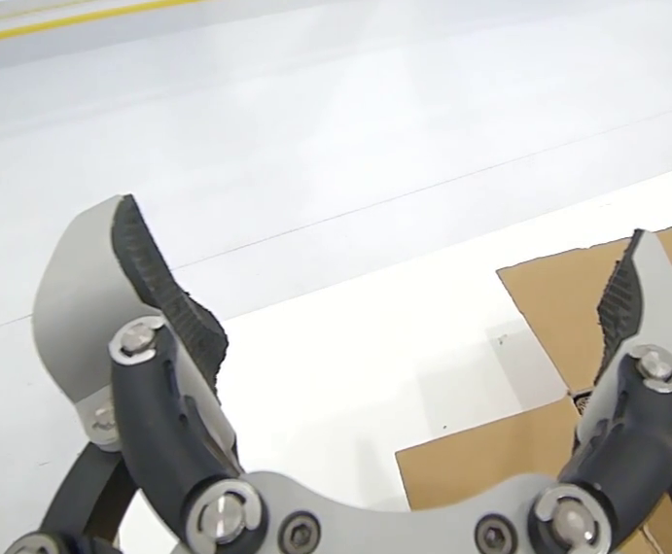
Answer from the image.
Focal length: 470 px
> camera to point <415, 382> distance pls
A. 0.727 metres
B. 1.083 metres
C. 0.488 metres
C.
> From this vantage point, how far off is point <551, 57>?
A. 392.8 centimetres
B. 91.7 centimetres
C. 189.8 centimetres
C.
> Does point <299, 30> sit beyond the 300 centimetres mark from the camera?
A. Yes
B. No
B.
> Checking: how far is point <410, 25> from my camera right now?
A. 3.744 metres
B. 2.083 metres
B.
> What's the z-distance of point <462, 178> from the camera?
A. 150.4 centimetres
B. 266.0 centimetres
A.
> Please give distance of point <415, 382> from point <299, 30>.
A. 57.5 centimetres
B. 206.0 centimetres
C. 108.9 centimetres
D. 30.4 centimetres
B.
